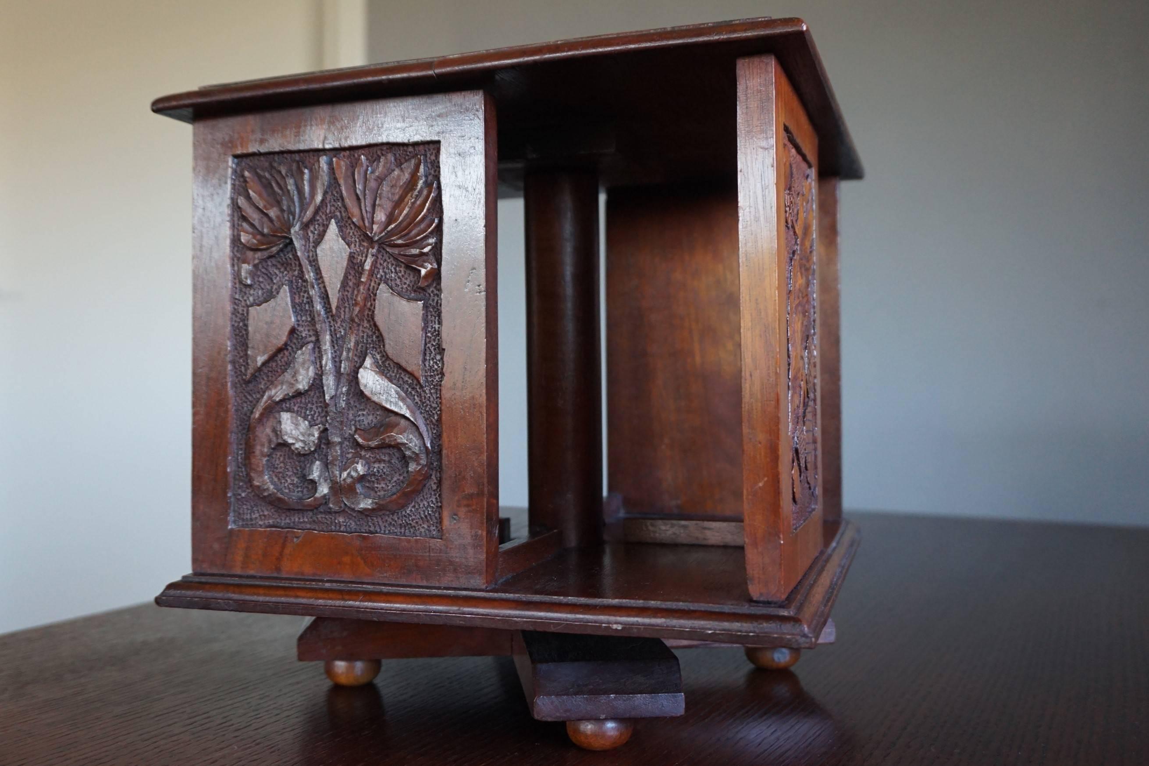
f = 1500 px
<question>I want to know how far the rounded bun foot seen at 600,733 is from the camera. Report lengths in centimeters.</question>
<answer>70.9 centimetres.</answer>
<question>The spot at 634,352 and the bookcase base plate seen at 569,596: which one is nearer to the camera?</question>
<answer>The bookcase base plate seen at 569,596.</answer>
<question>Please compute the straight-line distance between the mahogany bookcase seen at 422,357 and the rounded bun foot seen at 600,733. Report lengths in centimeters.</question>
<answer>20.1 centimetres.</answer>
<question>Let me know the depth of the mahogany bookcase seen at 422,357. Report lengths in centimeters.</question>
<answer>74.3 centimetres.</answer>
